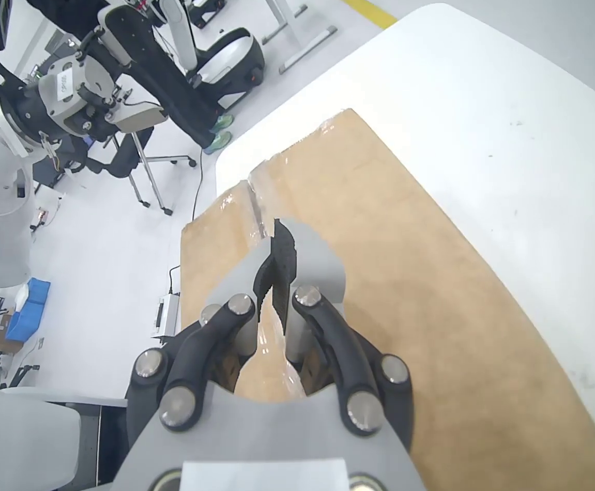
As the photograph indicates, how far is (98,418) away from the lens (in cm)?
61.4

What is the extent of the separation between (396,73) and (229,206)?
15.76 inches

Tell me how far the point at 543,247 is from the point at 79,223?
3925mm

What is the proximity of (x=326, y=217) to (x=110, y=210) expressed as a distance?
3.04 meters

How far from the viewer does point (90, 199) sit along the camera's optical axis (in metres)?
2.93

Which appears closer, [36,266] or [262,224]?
[262,224]

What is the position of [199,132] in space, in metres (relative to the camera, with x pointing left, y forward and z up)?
(0.703, 1.674, 0.808)

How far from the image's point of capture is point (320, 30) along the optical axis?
70.19 inches

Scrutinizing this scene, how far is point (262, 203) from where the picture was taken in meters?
0.23

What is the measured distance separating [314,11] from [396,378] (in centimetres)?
275.4

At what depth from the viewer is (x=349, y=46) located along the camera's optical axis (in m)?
1.53

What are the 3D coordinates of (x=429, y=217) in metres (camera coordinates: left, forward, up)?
(-0.079, 0.154, 0.017)

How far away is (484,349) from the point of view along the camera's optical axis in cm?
11.8

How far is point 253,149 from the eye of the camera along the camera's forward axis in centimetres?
56.8

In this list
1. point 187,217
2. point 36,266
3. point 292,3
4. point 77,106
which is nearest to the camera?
point 77,106

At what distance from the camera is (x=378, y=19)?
1.48 m

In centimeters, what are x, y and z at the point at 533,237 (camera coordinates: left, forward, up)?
(-24.0, 25.3, 0.8)

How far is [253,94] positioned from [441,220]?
2208mm

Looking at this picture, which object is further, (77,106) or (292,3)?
(292,3)

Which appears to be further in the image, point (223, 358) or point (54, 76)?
point (54, 76)

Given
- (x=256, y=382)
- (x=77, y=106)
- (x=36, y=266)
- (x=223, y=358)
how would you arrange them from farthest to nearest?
(x=36, y=266) > (x=77, y=106) > (x=256, y=382) > (x=223, y=358)

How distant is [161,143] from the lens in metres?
2.41

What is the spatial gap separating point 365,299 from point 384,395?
90 mm
